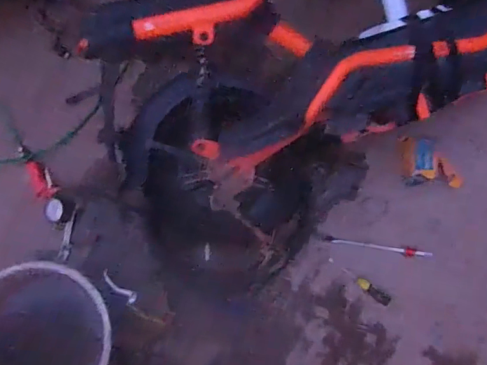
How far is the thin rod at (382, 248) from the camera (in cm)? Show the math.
Endpoints: (320, 237), (432, 255)
True size ≈ 30.7 cm
Size in pixels = √((432 − 320)² + (255 − 237)²) = 113 px
Focal length ≈ 420 px
Depth = focal length × true size ÷ size in pixels = 420 × 30.7 ÷ 113 = 114.1 cm
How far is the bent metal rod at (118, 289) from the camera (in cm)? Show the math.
Endpoints: (103, 276), (136, 302)
True size ≈ 11.1 cm
Size in pixels = √((136 − 103)² + (302 − 276)²) = 42 px
Depth = focal length × true size ÷ size in pixels = 420 × 11.1 ÷ 42 = 111.0 cm
